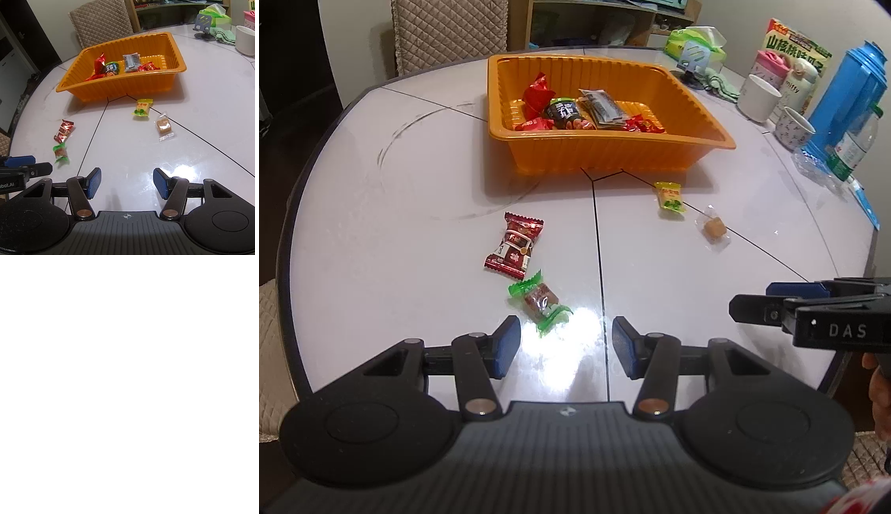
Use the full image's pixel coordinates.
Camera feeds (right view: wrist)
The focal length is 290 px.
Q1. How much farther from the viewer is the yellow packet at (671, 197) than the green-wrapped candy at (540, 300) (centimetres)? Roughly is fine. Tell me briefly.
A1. Depth difference is 8 cm.

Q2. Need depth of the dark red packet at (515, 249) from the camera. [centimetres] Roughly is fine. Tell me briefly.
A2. The dark red packet at (515, 249) sits about 24 cm away.

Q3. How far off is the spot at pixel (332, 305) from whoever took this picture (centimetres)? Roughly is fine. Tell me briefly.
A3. 20 cm or so.

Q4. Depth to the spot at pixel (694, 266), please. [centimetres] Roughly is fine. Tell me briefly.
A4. 27 cm or so.

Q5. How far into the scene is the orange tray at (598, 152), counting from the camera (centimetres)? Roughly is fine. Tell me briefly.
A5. It's 29 cm away.

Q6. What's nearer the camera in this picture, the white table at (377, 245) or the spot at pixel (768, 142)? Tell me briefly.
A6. Looks like the white table at (377, 245).

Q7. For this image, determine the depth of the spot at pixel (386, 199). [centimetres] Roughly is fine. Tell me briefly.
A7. 27 cm from the camera.

